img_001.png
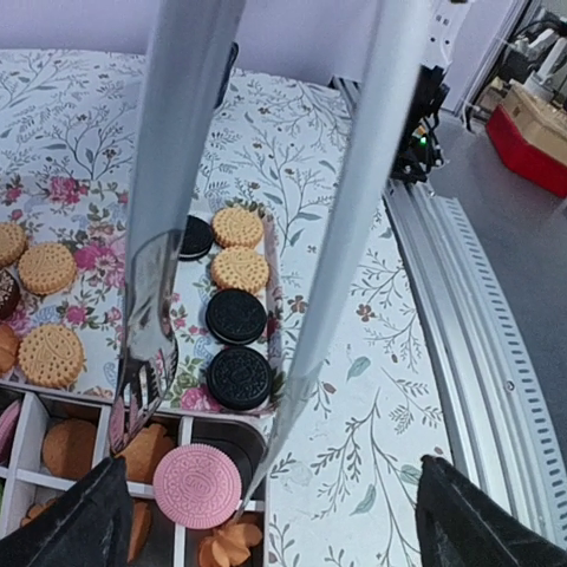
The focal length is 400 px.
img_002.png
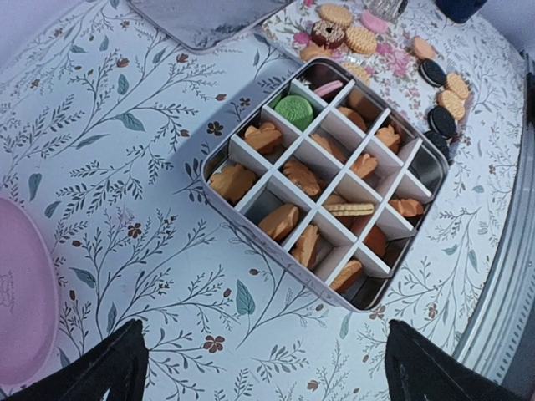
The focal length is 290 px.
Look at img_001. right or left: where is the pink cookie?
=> left
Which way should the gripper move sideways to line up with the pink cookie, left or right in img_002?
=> right
